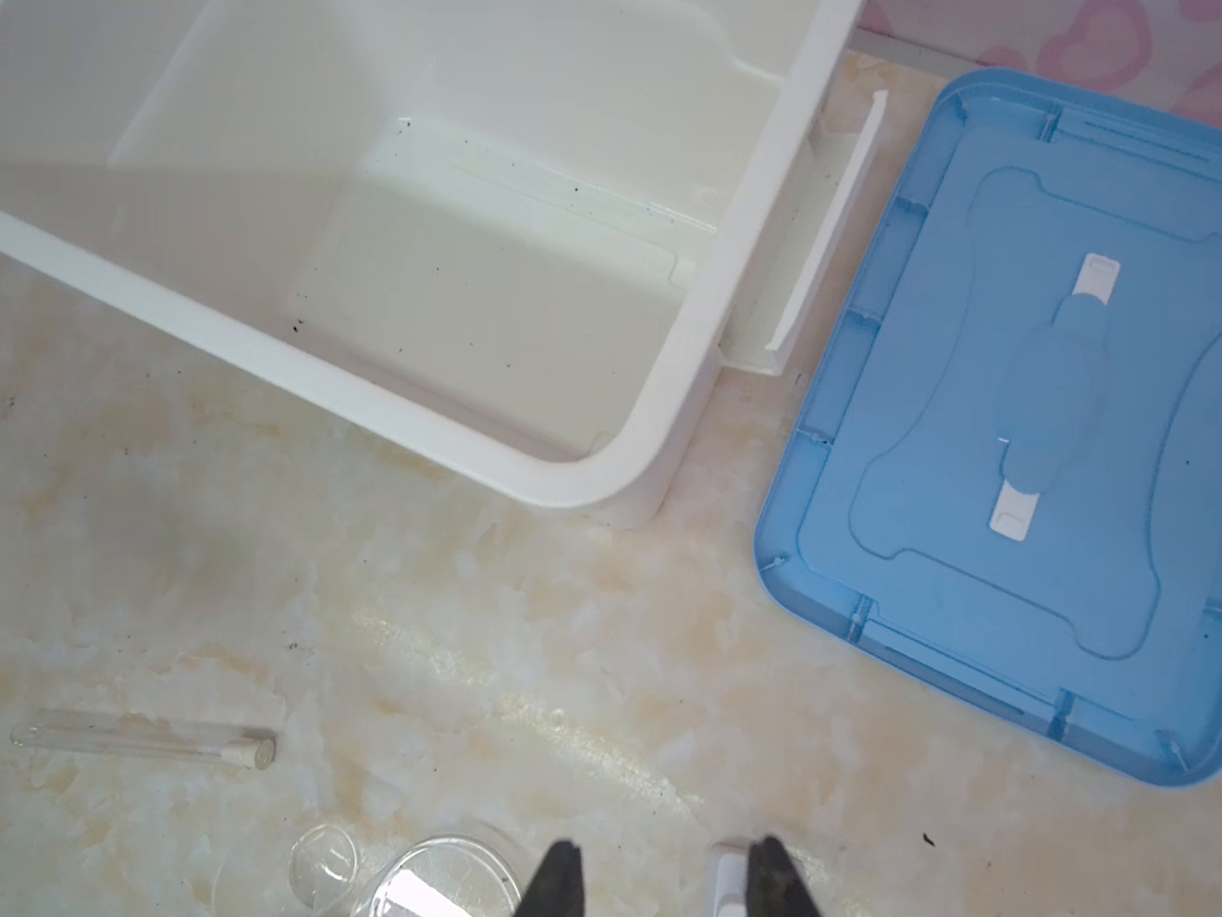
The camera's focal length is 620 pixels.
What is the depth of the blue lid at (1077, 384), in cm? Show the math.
True size ~ 33.7 cm
Edge pixels: (974, 706), (1165, 114)
Size in the image = sqrt((1165 - 974)**2 + (706 - 114)**2) = 622 px
Depth = focal length * true size / size in the image = 620 * 33.7 / 622 = 33.6 cm
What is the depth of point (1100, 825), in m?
0.304
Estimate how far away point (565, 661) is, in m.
0.345
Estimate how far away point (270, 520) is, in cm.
38.0
